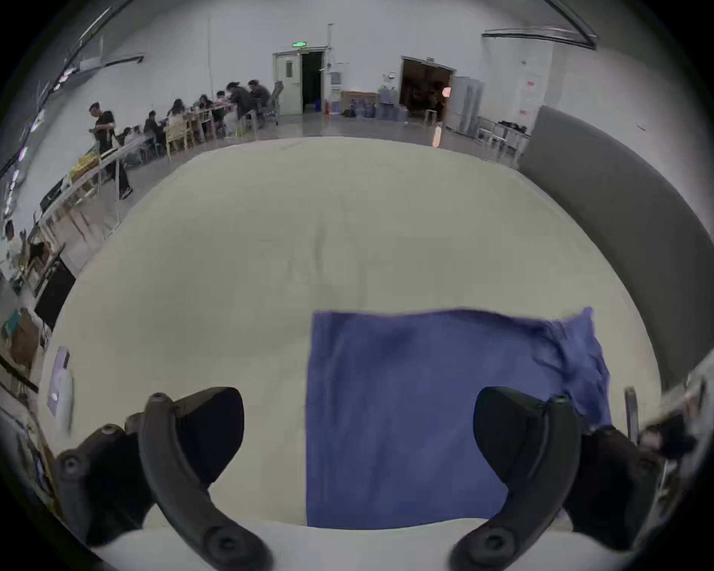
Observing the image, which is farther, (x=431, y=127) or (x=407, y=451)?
(x=431, y=127)

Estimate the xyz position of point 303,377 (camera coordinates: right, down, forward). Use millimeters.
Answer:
(-62, 106, 228)

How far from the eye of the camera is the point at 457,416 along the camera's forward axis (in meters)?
0.203

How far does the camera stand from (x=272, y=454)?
0.558 feet

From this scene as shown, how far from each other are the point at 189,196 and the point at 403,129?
4516 millimetres

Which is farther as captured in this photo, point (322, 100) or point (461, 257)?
point (322, 100)

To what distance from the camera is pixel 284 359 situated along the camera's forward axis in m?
0.240

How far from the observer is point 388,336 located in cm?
26.8

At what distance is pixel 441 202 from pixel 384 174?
0.201 metres

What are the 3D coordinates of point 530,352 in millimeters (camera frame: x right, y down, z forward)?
(268, 104, 251)

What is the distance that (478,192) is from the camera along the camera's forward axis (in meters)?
0.579

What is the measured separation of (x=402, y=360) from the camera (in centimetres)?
24.8

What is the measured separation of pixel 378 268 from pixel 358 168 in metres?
0.430

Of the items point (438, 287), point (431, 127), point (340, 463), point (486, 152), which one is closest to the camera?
point (340, 463)

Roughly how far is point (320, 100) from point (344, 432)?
24.326ft

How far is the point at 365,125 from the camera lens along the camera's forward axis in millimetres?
3695

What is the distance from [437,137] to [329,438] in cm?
481.5

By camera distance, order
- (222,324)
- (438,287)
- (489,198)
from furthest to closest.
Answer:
(489,198)
(438,287)
(222,324)

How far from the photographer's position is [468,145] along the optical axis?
11.282 feet

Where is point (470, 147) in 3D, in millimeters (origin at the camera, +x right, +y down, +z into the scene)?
(2271, -2747, 3316)

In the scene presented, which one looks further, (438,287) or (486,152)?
(486,152)

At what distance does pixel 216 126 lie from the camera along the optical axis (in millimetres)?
3213

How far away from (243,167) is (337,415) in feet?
2.641
